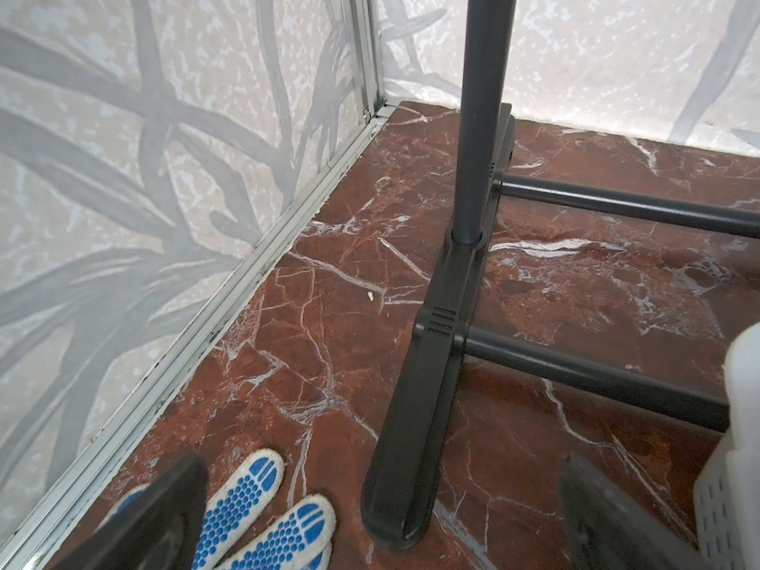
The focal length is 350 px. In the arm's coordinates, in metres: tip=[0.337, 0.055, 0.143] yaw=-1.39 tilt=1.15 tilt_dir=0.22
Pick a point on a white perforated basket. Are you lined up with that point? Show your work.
White perforated basket: pixel (749, 413)
Going straight down, the gripper lands at: (400, 518)
Error right in the image: about 0.129 m
Error up in the image: about 0.021 m
Image right, in the arm's axes = (cos(yaw), sin(yaw)) = (cos(-1.39), sin(-1.39)) = (0.180, -0.984)
Image up, in the arm's axes = (-sin(yaw), cos(yaw)) = (0.984, 0.180)
Move = error right * image right + error up * image up = 0.129 * (0.180, -0.984) + 0.021 * (0.984, 0.180) = (0.044, -0.123) m
Goal = tip + move = (0.337, 0.055) + (0.044, -0.123) = (0.381, -0.068) m
Length of the move = sqrt(0.044^2 + (-0.123)^2) = 0.131 m
Lined up (within 0.02 m)? 0.131 >= 0.02, so no
